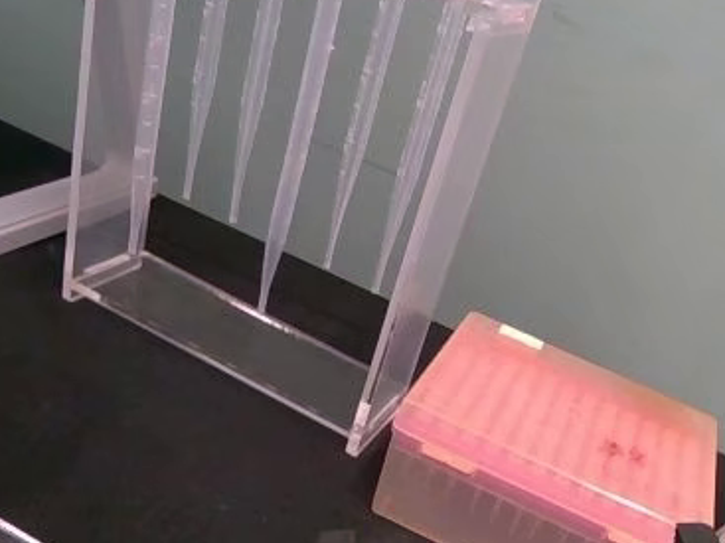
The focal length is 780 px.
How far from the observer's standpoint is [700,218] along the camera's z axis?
2.114 feet

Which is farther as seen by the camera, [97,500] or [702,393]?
[702,393]

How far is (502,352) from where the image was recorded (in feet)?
1.017

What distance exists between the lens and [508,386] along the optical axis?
0.291 meters

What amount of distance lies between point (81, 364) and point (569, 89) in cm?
47.1

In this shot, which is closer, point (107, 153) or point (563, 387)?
point (563, 387)

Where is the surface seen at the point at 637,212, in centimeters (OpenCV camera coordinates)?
(24.2, -5.3, 66.6)

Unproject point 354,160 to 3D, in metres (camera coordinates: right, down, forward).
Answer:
(-0.002, -0.043, 0.309)

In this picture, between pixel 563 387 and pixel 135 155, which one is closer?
pixel 563 387

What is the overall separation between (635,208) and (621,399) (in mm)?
408

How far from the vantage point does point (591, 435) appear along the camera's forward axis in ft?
0.897

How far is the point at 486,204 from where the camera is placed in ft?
2.371

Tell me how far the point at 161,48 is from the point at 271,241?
8.8cm

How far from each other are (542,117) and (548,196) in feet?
0.236

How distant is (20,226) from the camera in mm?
389

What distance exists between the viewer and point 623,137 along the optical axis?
2.123 feet

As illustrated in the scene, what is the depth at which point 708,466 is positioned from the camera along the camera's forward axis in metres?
0.272

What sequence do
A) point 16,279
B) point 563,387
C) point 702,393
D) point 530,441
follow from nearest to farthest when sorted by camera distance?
1. point 530,441
2. point 563,387
3. point 16,279
4. point 702,393

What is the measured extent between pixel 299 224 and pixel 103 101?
0.490 metres

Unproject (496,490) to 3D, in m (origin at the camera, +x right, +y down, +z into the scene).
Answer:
(0.047, 0.076, 0.264)

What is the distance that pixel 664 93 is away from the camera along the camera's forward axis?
0.620 metres

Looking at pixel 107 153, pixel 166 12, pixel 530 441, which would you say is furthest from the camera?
pixel 107 153

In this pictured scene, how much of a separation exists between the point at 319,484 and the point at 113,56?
0.609 ft
